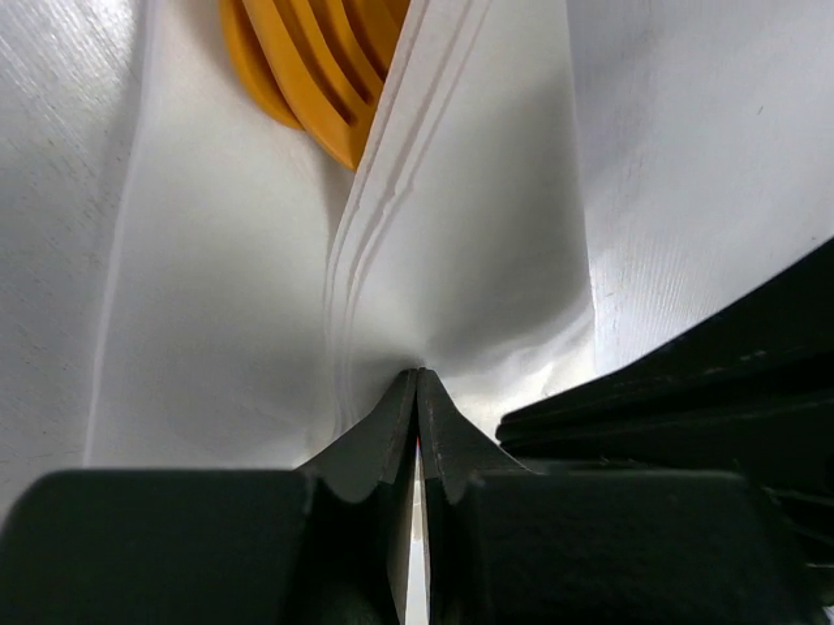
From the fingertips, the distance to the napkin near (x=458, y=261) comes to 3.9 cm.
